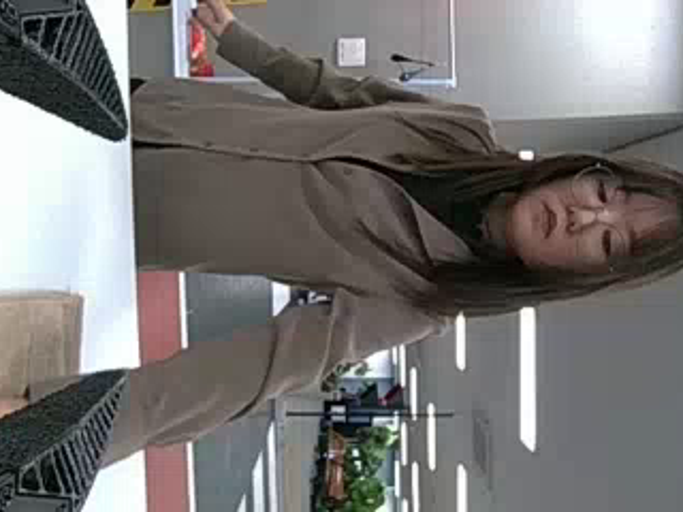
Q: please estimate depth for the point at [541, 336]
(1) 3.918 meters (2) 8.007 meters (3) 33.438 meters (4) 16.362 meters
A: 1
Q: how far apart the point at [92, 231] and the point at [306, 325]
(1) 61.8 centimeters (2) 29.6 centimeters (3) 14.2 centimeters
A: 2
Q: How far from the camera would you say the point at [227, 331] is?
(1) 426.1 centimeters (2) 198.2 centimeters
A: 1
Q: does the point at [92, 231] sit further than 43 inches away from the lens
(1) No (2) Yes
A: 1
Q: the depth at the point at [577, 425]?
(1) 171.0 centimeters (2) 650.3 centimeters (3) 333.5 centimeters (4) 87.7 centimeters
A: 3
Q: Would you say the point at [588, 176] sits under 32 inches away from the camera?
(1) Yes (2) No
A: 1
